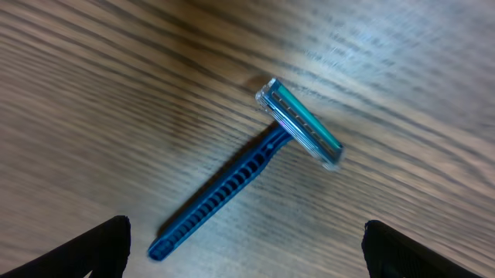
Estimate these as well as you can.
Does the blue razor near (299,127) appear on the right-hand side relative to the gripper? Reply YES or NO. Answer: YES.
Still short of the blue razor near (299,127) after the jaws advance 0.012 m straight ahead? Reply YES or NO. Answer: YES.
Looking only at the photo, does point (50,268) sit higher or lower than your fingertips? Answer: Lower.
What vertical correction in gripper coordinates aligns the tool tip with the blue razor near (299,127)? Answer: Up by 0.030 m.
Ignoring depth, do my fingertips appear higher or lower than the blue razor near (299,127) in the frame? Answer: Lower.
